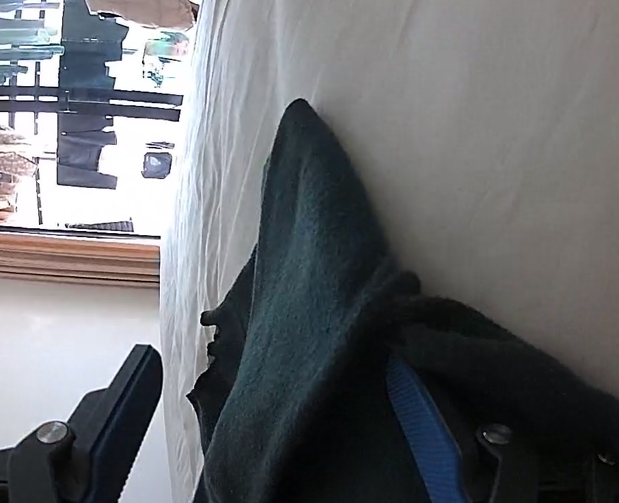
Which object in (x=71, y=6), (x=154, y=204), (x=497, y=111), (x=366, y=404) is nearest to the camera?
(x=497, y=111)

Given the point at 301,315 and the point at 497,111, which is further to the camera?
the point at 301,315

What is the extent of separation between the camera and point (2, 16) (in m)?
1.75

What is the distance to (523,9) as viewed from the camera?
89 millimetres

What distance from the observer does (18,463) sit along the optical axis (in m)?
0.06

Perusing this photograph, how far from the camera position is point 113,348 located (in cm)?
167.2

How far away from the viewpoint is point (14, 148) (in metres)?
2.11

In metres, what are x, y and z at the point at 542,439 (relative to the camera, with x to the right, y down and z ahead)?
(0.052, 0.041, 0.076)

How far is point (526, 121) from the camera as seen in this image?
92 mm

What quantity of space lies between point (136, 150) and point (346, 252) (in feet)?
9.96

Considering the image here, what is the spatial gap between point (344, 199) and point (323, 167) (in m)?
0.02

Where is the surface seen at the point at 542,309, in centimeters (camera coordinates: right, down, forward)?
(5.6, 1.4, 9.0)

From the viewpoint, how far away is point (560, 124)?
83mm

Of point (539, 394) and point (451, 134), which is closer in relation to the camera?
point (539, 394)

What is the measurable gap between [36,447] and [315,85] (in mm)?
222

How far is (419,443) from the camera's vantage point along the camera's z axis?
0.286 feet

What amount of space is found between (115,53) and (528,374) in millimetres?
3012

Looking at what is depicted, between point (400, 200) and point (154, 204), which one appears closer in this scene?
point (400, 200)

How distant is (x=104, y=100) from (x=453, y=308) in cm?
281.0

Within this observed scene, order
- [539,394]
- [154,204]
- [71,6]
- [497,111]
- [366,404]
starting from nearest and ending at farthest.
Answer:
[539,394] → [497,111] → [366,404] → [71,6] → [154,204]

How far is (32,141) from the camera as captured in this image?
7.386 ft

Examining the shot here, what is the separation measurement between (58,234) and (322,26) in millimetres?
2142

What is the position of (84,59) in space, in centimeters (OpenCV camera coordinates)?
(-147.0, -127.9, 229.2)
